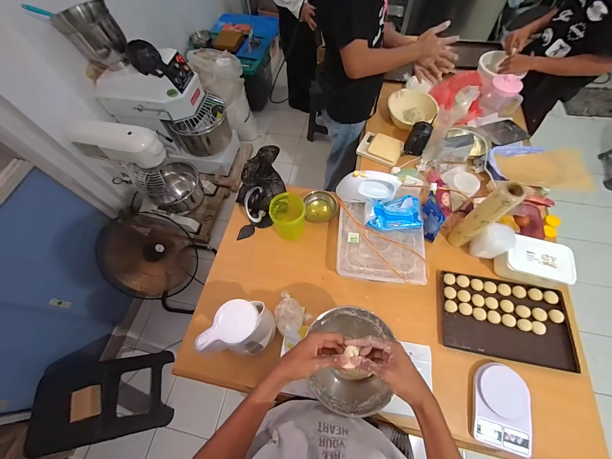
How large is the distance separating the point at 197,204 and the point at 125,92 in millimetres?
677

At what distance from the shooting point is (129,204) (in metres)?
1.654

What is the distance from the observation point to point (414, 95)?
1181 millimetres

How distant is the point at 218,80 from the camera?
1653 millimetres

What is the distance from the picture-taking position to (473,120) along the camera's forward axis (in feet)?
3.906

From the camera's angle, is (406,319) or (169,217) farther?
(169,217)

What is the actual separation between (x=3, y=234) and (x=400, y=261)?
1.311m

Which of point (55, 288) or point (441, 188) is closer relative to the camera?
point (441, 188)

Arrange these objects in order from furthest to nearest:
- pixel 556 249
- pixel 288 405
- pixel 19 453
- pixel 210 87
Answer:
pixel 210 87, pixel 19 453, pixel 556 249, pixel 288 405

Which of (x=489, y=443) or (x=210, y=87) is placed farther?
(x=210, y=87)

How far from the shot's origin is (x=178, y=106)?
4.603 ft

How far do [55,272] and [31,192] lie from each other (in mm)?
357

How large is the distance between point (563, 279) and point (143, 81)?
1933 mm

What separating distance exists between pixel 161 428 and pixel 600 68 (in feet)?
8.382

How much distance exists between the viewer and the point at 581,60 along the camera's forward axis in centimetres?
104.4

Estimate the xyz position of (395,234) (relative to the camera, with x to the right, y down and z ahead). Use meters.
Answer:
(0.305, 0.016, 0.879)

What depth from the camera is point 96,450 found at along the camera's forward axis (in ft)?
4.261

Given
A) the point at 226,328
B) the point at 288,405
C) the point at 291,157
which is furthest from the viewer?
the point at 291,157

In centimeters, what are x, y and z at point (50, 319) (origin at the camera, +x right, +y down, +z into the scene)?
(-109.9, 38.7, 110.9)

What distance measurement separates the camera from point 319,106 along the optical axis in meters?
1.178

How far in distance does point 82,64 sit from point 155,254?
1207 millimetres

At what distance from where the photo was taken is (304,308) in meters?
0.836

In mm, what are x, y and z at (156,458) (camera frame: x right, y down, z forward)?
(-747, 1142, 1284)
